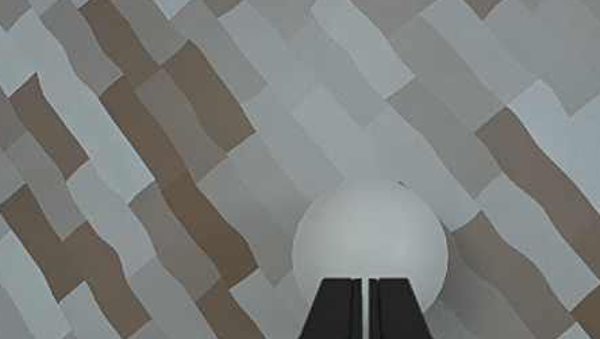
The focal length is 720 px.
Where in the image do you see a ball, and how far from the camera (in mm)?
[370, 241], 176 mm

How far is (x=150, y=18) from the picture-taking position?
0.263m

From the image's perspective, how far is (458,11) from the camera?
0.228m

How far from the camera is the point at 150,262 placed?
0.241 meters

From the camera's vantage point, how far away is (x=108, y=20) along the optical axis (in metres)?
0.268

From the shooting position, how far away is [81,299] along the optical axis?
0.806ft

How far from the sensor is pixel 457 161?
0.712 feet
